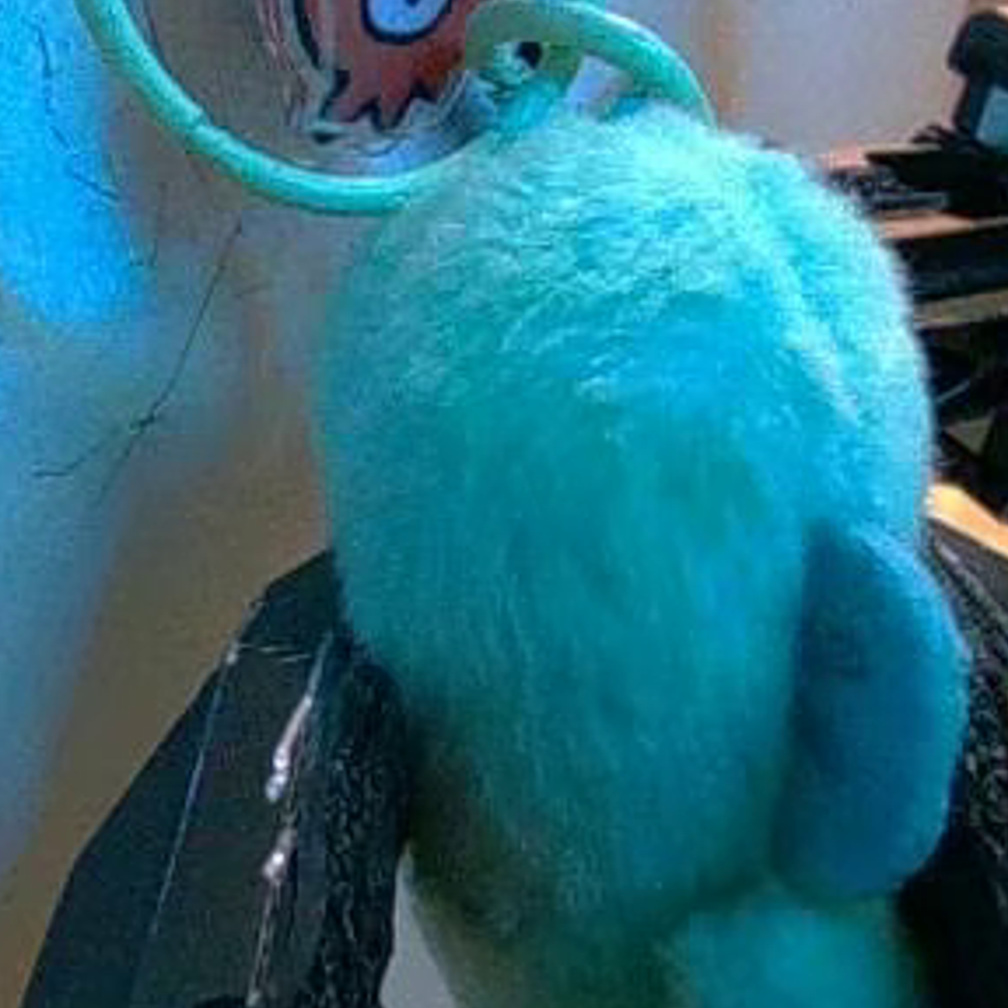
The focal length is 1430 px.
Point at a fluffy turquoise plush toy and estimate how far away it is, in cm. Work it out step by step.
Location: (624, 414)
Edge pixels: (407, 721), (962, 647)
Size in pixels = √((962 − 407)² + (721 − 647)²) = 560 px
Real size ≈ 3.1 cm
Depth = focal length × real size ÷ size in pixels = 1430 × 3.1 ÷ 560 = 7.9 cm
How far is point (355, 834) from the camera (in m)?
0.076
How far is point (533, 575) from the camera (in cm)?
7.5
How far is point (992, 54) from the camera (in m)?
0.165
